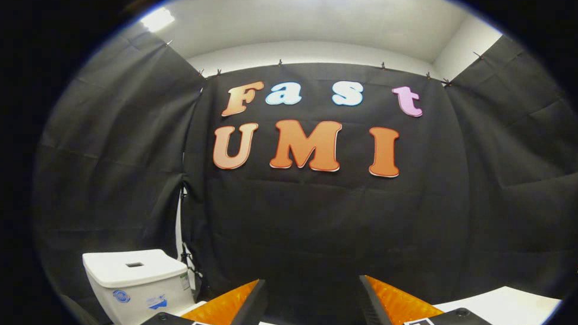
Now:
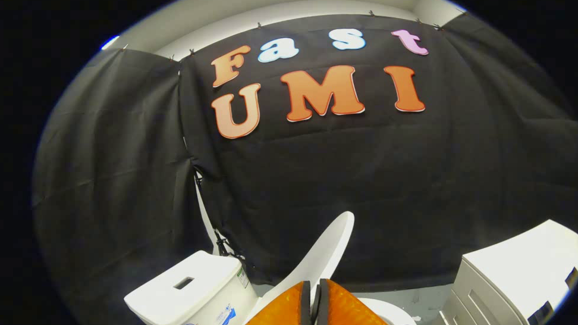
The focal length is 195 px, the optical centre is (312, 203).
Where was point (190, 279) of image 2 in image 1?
[141, 264]
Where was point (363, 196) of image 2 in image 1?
[319, 250]
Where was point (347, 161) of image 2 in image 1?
[311, 212]
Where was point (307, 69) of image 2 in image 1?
[301, 120]
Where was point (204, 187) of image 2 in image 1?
[186, 203]
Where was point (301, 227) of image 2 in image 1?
[256, 262]
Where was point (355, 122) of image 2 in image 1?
[327, 179]
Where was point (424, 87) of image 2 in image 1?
[404, 152]
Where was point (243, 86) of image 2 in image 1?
[245, 122]
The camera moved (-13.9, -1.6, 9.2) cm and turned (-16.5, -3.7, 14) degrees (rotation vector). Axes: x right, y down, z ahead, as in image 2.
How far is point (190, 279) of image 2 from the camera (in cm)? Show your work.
In image 1: (141, 264)
Lens distortion: too large to triangulate
Estimated depth: about 44.0 cm
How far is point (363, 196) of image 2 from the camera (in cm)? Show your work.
In image 1: (319, 250)
Lens distortion: too large to triangulate
Estimated depth: about 98.5 cm
